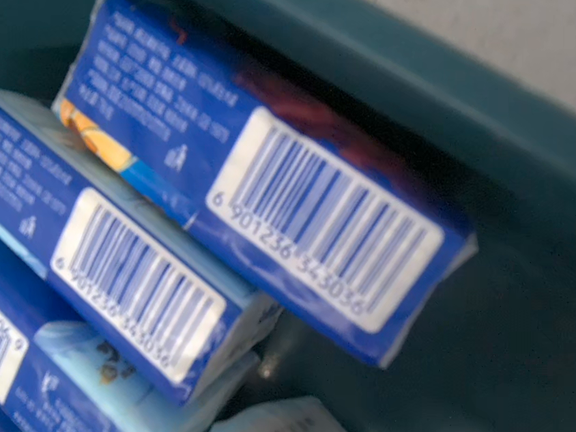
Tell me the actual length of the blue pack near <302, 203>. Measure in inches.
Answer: about 2.9 inches
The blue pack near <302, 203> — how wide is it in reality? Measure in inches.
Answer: about 1.2 inches
